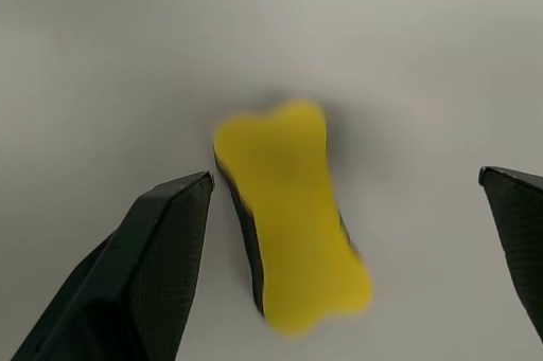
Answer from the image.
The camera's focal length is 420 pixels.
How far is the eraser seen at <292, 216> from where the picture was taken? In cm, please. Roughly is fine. 14 cm
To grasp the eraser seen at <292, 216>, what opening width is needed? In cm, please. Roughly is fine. 3 cm
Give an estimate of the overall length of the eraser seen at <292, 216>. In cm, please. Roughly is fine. 7 cm
